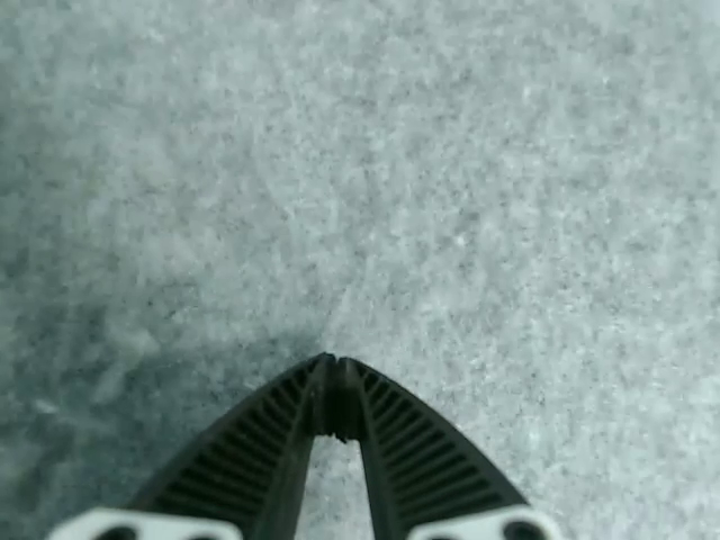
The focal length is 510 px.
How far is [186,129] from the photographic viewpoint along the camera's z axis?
5.37 inches

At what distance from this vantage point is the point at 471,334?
13.5 cm

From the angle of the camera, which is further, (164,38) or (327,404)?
(164,38)

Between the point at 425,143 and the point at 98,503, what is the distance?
0.404 feet

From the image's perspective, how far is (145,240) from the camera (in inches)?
5.18

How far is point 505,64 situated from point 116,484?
0.151m

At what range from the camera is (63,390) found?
125 mm

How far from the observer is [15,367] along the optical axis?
0.125 metres

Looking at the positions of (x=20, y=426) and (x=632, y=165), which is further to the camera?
(x=632, y=165)

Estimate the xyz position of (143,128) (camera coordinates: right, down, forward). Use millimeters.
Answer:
(-61, -38, 135)

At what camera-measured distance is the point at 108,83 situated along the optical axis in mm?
136

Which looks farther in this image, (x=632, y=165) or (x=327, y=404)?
(x=632, y=165)

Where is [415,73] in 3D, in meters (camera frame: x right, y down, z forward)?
(0.012, -0.056, 0.145)

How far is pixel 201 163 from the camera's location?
135 mm

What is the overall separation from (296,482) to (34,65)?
12.8cm

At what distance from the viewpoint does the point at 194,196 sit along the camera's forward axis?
134mm

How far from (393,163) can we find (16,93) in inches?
4.00

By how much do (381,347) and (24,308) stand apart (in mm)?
90

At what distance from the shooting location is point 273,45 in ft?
0.467

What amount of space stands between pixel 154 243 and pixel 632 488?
0.139 metres

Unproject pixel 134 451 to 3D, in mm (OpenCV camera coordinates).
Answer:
(-58, 44, 124)
